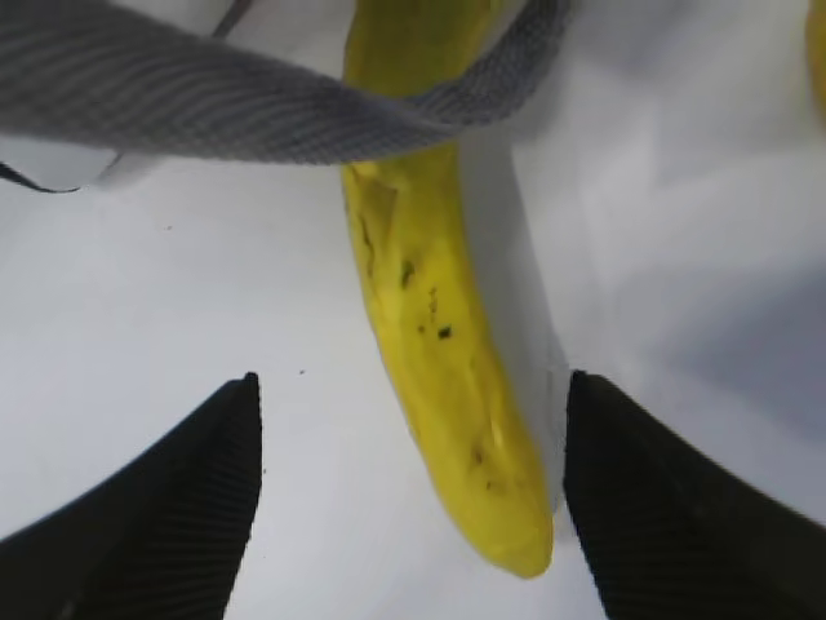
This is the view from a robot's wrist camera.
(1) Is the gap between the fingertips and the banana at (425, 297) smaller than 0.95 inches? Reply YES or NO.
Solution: NO
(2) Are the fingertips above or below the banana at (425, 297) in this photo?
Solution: below
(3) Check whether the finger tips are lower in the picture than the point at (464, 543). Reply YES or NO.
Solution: NO
